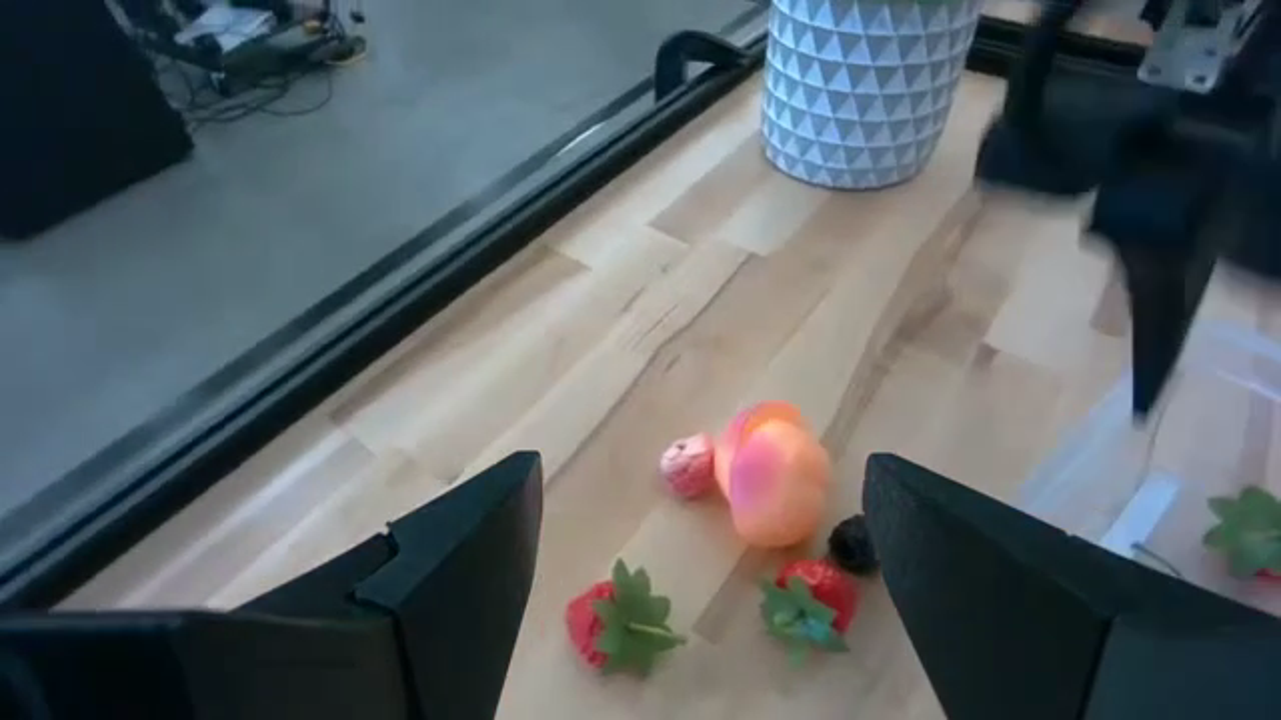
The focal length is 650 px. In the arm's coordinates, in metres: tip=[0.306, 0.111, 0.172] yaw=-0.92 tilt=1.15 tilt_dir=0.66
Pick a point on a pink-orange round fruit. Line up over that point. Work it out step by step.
Pink-orange round fruit: pixel (771, 471)
Where the gripper would land: below the picture
Error right in the picture ≈ 0.041 m
Error up in the picture ≈ 0.103 m
Picture right, in the arm's axes = (cos(yaw), sin(yaw)) = (cos(-0.92), sin(-0.92)) = (0.606, -0.796)
Picture up, in the arm's axes = (-sin(yaw), cos(yaw)) = (0.796, 0.606)
Move = error right × picture right + error up × picture up = 0.041 × (0.606, -0.796) + 0.103 × (0.796, 0.606) = (0.107, 0.030) m
New position = tip + move = (0.306, 0.111) + (0.107, 0.030) = (0.413, 0.141) m
Length of the move = √(0.107² + 0.030²) = 0.111 m
Lined up before the move (within 0.02 m)? 0.111 ≥ 0.02, so no
